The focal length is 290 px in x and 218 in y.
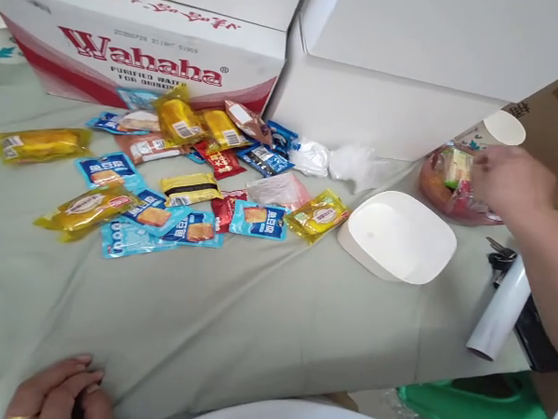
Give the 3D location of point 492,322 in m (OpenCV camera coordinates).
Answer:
(0.325, 0.225, 0.459)

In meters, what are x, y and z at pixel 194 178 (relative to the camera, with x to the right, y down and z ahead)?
(-0.126, -0.061, 0.437)

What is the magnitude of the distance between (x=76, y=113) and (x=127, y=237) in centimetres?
28.1

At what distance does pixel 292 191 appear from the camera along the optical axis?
1.491 feet

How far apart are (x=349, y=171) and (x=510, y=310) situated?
1.240 ft

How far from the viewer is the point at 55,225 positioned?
0.352 m

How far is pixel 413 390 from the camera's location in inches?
34.20

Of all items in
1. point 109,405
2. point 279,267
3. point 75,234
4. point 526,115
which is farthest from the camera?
point 526,115

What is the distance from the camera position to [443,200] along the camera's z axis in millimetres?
551

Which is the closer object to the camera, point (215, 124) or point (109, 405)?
point (109, 405)

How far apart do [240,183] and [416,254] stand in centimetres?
32.4

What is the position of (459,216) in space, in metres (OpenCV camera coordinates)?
(0.335, 0.016, 0.543)

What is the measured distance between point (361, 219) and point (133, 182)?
0.371 meters

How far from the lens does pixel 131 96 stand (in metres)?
0.440

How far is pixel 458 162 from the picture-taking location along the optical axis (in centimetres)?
55.4

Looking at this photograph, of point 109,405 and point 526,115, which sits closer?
point 109,405

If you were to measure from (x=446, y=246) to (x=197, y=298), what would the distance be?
1.293ft

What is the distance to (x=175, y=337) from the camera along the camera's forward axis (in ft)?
1.152

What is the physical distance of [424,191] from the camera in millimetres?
566

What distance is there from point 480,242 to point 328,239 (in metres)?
0.336

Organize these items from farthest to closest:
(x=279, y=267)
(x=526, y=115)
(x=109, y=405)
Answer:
(x=526, y=115) → (x=279, y=267) → (x=109, y=405)

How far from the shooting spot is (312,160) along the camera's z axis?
515mm
